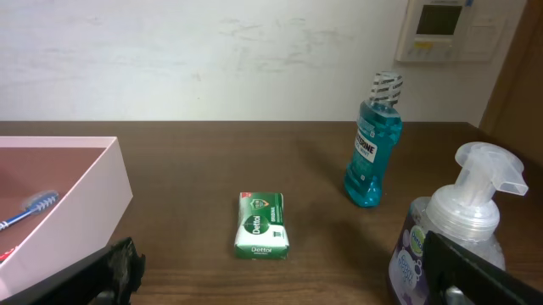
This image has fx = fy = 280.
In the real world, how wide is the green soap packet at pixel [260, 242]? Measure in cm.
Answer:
4.9 centimeters.
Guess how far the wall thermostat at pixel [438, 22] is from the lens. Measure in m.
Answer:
0.551 meters.
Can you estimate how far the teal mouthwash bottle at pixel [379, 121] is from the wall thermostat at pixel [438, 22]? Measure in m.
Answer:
0.380 meters.
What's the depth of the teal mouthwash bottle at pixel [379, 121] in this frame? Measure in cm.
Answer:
32.8 centimeters.
